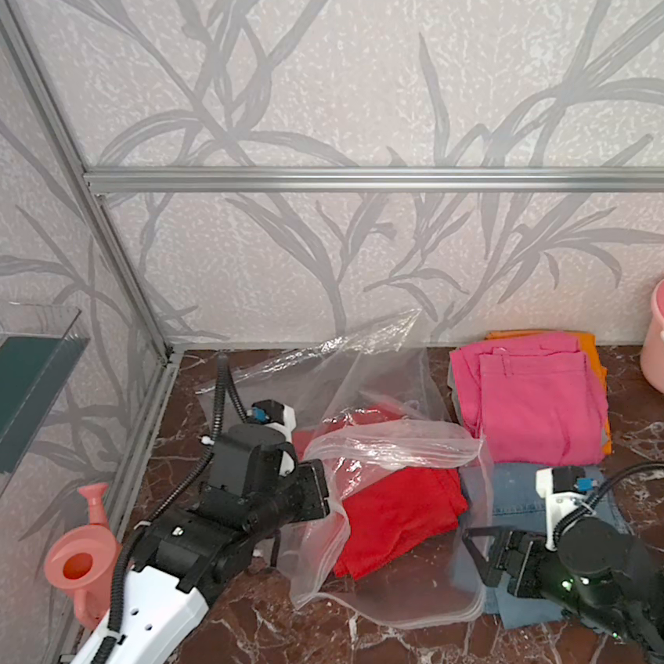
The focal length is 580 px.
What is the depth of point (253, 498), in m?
0.566
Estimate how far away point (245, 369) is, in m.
1.192
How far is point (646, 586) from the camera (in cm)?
50.7
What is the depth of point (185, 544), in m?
0.505
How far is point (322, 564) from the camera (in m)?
0.719
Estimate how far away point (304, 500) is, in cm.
66.6
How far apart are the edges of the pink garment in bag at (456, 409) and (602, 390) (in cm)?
27.2
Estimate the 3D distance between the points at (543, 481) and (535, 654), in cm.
33.9
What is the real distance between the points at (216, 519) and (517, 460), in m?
0.587
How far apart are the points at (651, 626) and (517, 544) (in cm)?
15.1
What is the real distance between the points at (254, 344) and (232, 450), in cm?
76.0
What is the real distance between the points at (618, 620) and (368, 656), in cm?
43.7
